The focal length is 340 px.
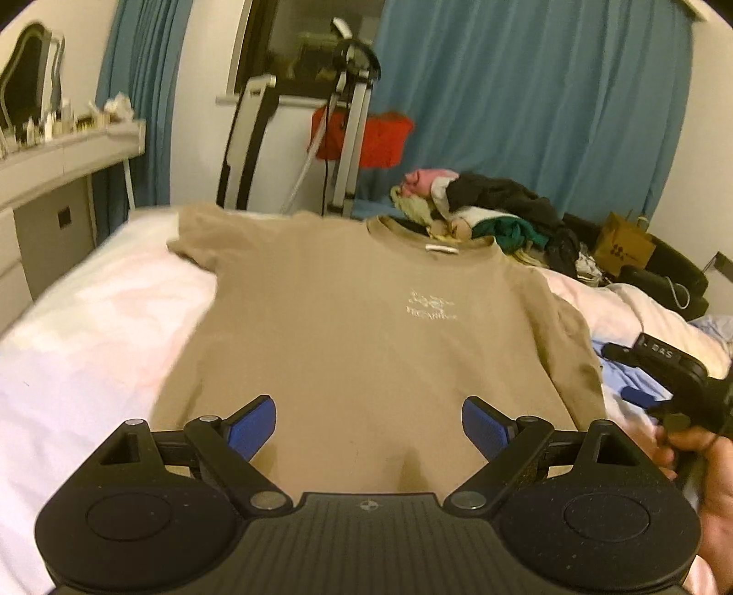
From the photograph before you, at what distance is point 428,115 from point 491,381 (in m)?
1.405

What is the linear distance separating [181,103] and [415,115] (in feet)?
3.965

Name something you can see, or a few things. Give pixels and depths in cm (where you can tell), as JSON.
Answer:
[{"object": "red bag", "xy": [385, 142], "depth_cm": 105.9}, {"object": "bed", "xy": [83, 330], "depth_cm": 24.2}, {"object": "tan shirt", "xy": [367, 330], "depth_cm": 34.0}, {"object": "dresser", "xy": [55, 183]}]

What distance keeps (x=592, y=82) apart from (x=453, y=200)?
110.5cm

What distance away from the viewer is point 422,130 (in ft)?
4.448

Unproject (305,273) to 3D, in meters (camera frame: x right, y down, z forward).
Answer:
(-0.078, -0.054, 0.407)

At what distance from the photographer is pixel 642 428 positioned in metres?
0.307

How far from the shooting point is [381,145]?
106.6cm

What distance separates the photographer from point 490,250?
0.558m

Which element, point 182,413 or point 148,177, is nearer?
point 182,413

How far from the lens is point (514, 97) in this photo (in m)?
1.232

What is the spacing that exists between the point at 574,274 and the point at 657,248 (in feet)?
2.394

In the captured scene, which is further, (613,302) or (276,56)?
(276,56)

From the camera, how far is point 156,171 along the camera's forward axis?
1.440 m

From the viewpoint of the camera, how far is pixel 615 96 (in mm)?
1122

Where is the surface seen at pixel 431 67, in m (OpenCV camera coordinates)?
(0.276, -1.111, 1.192)

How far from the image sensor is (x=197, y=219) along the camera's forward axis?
0.450 meters
